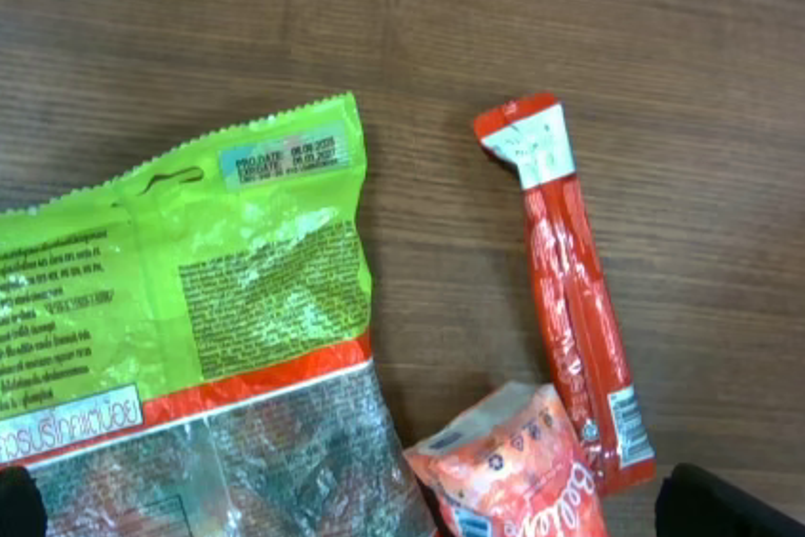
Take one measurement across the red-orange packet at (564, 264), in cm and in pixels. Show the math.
Real size ~ 15.3 cm
Opposite edges: (513, 101), (634, 484)
Size in pixels = sqrt((634 - 513)**2 + (484 - 101)**2) = 402 px
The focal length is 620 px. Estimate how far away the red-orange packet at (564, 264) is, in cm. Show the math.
Depth = focal length * real size / size in pixels = 620 * 15.3 / 402 = 23.6 cm
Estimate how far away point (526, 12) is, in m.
0.233
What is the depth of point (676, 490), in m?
0.090
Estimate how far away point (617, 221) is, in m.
0.240
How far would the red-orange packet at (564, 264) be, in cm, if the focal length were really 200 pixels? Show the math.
Depth = focal length * real size / size in pixels = 200 * 15.3 / 402 = 7.6 cm
